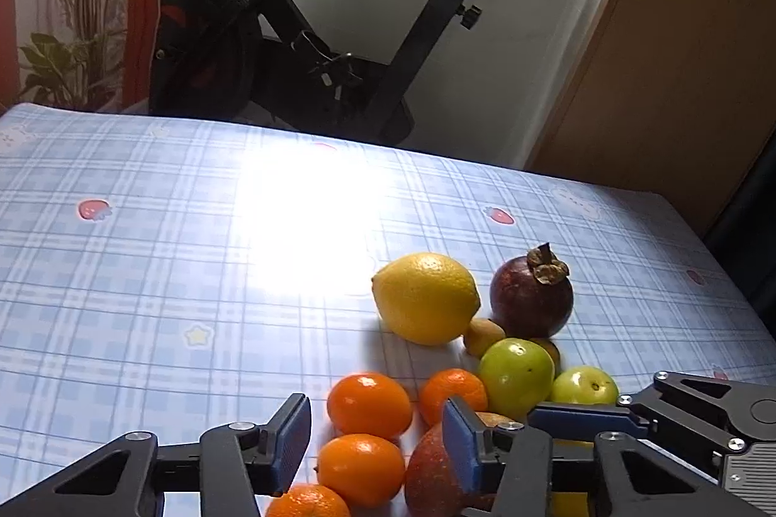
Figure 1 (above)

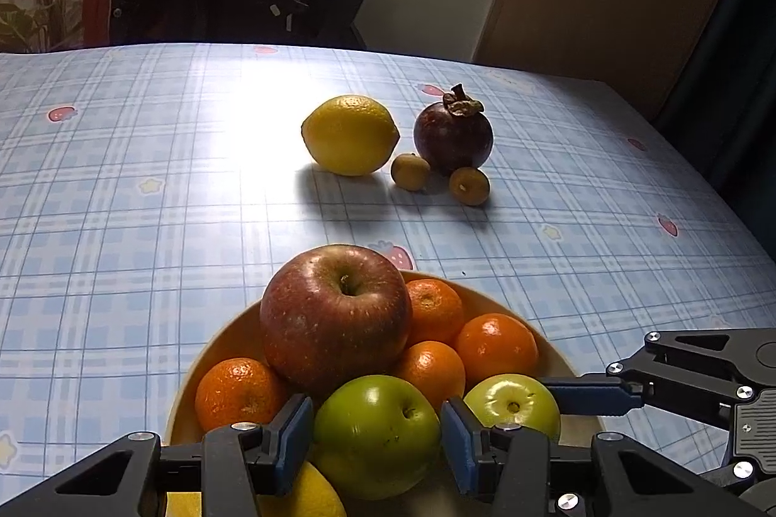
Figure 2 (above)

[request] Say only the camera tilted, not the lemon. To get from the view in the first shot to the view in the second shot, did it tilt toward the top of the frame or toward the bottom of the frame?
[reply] toward the bottom of the frame
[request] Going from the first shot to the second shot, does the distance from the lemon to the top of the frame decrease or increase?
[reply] decrease
